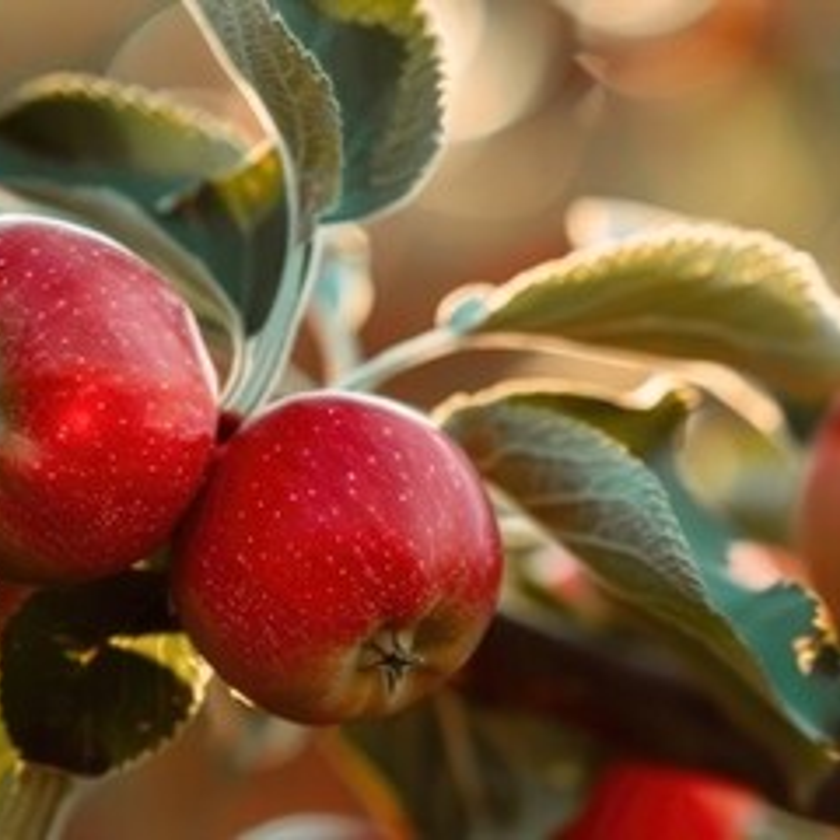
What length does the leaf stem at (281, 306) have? About 4.2 centimetres.
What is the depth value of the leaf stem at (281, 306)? About 98.9 centimetres.
